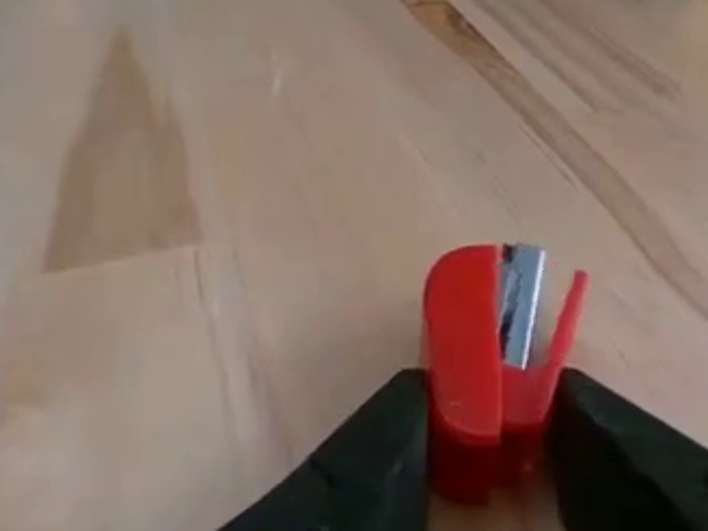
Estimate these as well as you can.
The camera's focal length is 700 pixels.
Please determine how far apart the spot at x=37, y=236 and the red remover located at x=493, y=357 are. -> 10.1cm
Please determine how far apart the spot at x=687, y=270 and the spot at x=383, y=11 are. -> 14.1cm
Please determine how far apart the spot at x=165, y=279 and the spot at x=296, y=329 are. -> 2.9cm
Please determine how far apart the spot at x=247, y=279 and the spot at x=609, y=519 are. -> 8.2cm
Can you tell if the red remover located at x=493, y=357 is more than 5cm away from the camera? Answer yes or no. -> Yes
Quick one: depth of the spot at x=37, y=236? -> 14.9cm
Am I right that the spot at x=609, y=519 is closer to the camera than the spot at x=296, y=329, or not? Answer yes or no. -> Yes
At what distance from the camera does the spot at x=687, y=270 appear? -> 13.4cm
